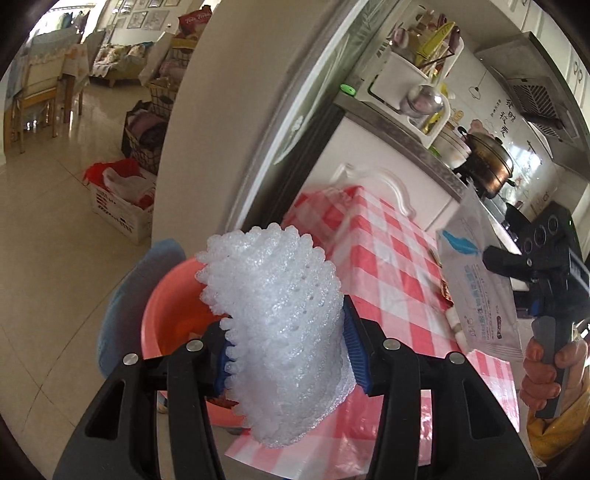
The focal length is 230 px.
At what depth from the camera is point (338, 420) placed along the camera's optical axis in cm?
14.6

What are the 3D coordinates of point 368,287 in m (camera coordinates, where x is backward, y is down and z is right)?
(-0.291, 0.059, 0.097)

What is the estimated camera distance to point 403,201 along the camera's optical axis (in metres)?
0.608

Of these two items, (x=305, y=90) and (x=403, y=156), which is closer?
(x=305, y=90)

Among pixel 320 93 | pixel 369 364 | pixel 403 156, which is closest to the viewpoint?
pixel 369 364

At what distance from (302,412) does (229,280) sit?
0.063 m

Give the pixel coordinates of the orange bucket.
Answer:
(162,310)

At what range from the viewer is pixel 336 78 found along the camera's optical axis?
489 mm

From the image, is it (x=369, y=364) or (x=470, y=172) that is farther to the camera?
(x=470, y=172)

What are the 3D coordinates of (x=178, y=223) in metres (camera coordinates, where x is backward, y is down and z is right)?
(-0.463, -0.046, -0.268)

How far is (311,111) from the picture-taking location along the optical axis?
1.682ft

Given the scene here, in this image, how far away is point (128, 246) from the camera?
0.746 meters

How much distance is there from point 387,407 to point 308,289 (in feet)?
0.201

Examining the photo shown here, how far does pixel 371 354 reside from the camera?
7.3 cm

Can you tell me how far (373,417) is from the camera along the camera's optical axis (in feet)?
0.508

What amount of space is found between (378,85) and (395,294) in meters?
0.470

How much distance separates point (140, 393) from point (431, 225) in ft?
2.471

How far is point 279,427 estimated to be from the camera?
0.219 ft
